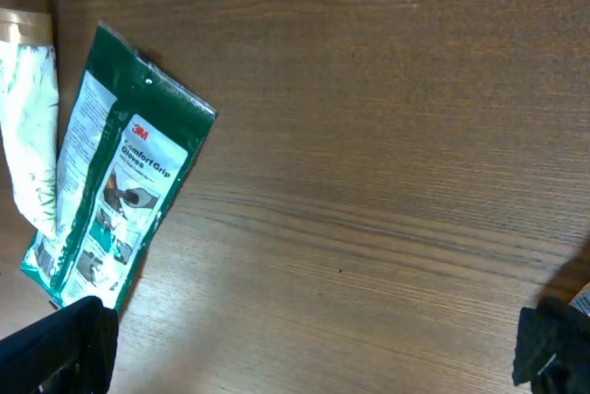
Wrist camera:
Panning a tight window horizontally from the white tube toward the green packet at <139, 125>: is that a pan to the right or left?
Right.
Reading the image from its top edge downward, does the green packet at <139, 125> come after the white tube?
Yes.
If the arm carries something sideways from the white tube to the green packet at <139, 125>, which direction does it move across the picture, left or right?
Right.
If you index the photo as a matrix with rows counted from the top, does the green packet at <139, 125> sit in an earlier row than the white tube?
No.
